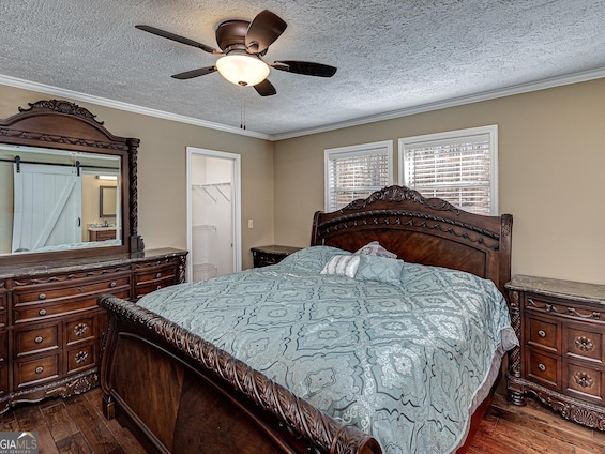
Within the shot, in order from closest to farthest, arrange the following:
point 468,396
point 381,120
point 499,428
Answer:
point 468,396, point 499,428, point 381,120

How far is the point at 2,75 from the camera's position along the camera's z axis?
2744 millimetres

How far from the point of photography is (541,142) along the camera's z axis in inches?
110

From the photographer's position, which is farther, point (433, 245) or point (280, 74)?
point (433, 245)

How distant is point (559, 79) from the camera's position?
2651 millimetres

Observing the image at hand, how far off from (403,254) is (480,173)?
3.57ft

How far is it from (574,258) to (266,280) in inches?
102

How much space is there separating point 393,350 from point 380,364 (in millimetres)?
138

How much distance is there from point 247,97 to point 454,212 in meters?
2.29

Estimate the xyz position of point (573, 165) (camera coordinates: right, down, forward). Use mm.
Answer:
(2247, -510, 2647)

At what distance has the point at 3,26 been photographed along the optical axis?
2.00 meters

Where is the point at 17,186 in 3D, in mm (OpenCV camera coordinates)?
(-2461, -347, 2937)

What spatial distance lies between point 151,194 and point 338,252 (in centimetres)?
221

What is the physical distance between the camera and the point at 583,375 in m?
2.27

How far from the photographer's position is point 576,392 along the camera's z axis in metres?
2.29

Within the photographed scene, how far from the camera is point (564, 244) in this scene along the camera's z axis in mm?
2704

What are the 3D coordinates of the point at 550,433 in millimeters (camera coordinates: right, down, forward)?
(1736, 1439, 2235)

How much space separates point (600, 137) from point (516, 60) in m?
0.95

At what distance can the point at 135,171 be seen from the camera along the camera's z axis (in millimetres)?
3543

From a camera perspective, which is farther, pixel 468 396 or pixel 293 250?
pixel 293 250

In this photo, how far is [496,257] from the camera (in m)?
2.83

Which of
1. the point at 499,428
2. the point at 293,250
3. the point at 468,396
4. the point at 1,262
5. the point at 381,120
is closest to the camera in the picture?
the point at 468,396
